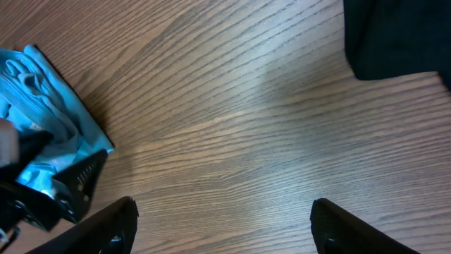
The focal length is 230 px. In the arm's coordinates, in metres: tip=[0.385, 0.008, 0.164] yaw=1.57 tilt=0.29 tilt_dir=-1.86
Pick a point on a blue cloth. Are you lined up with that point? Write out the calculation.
Blue cloth: at (41, 105)
Where the gripper would land: (267, 106)
Error right in the picture ~ -0.303 m
Error up in the picture ~ -0.017 m
Picture right, in the arm's axes = (cos(yaw), sin(yaw)) = (cos(1.57), sin(1.57)) = (0.001, 1.000)
Picture up, in the arm's axes = (-sin(yaw), cos(yaw)) = (-1.000, 0.001)
Move = error right * picture right + error up * picture up = -0.303 * (0.001, 1.000) + (-0.017) * (-1.000, 0.001) = (0.017, -0.303) m
New position = tip + move = (0.385, 0.008) + (0.017, -0.303) = (0.402, -0.295) m
Length of the move = sqrt(0.017**2 + (-0.303)**2) = 0.303 m
Lined up (within 0.02 m)? 0.303 >= 0.02, so no
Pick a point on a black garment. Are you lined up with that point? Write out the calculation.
Black garment: at (397, 29)
Where the gripper would land: (267, 106)
Error right in the picture ~ 0.099 m
Error up in the picture ~ 0.077 m
Picture right, in the arm's axes = (cos(yaw), sin(yaw)) = (cos(1.57), sin(1.57)) = (0.001, 1.000)
Picture up, in the arm's axes = (-sin(yaw), cos(yaw)) = (-1.000, 0.001)
Move = error right * picture right + error up * picture up = 0.099 * (0.001, 1.000) + 0.077 * (-1.000, 0.001) = (-0.077, 0.099) m
New position = tip + move = (0.385, 0.008) + (-0.077, 0.099) = (0.308, 0.107) m
Length of the move = sqrt((-0.077)**2 + 0.099**2) = 0.125 m
Lined up (within 0.02 m)? 0.125 >= 0.02, so no
